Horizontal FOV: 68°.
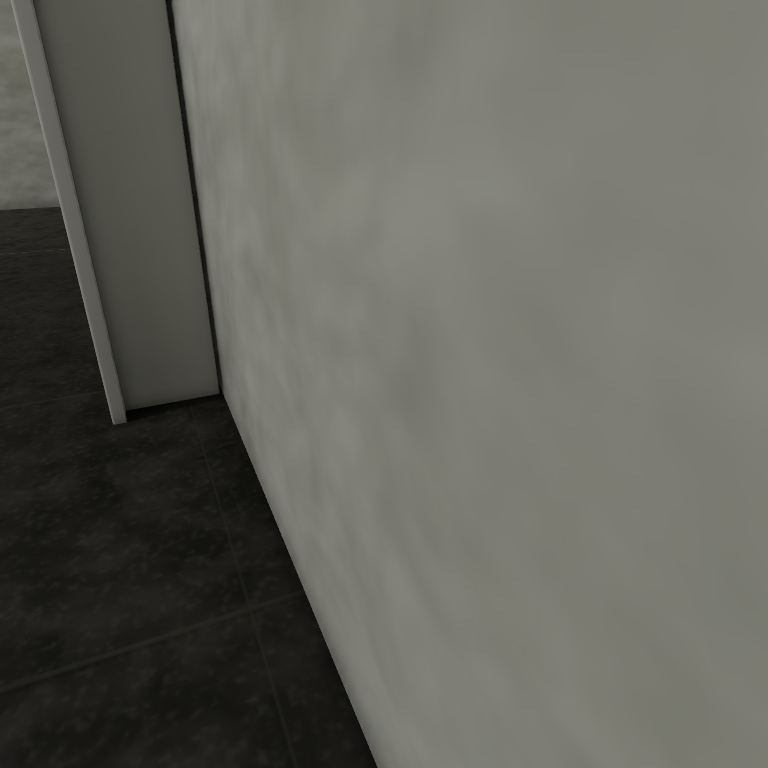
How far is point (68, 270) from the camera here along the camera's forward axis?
115.6cm

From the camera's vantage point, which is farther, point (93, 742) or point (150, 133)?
point (150, 133)

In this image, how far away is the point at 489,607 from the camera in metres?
0.157

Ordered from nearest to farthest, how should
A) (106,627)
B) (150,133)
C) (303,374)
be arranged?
(303,374)
(106,627)
(150,133)

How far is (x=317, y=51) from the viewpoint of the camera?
201 millimetres

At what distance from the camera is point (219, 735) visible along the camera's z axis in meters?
0.323

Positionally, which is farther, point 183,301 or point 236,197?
point 183,301

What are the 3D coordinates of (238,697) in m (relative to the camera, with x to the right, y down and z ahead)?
(-0.088, 0.190, 0.343)

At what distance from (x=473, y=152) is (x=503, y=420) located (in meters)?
0.061

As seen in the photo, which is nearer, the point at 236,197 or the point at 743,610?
the point at 743,610

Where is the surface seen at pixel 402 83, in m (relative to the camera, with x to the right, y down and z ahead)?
(0.005, -0.079, 0.149)

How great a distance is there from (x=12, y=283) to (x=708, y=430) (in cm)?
126.0

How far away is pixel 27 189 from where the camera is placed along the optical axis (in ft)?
5.702

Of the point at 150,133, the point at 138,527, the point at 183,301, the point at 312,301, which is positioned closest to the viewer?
the point at 312,301

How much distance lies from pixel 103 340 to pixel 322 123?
1.509 ft

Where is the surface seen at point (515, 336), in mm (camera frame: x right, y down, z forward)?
(29, -10, 123)

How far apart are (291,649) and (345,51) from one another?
0.345 metres

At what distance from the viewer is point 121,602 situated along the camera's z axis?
40.6 cm

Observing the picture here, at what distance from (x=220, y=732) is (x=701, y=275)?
354 mm

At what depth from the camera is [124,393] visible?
64.0cm

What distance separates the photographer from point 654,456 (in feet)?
0.308

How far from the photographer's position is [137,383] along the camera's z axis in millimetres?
642

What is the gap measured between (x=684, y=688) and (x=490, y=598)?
0.206 feet
